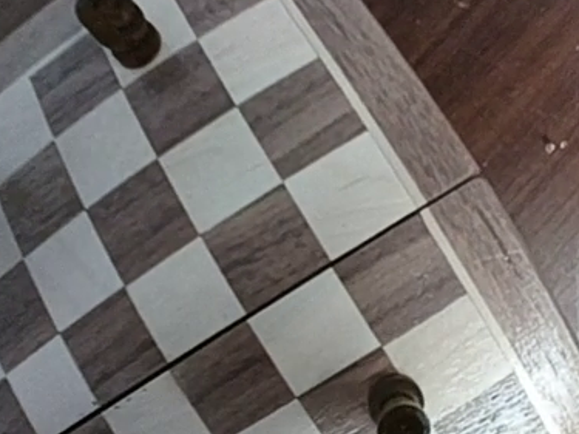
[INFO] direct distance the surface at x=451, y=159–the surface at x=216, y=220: 7 cm.
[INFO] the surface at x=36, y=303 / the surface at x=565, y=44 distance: 22 cm.
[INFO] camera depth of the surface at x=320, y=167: 16 cm.
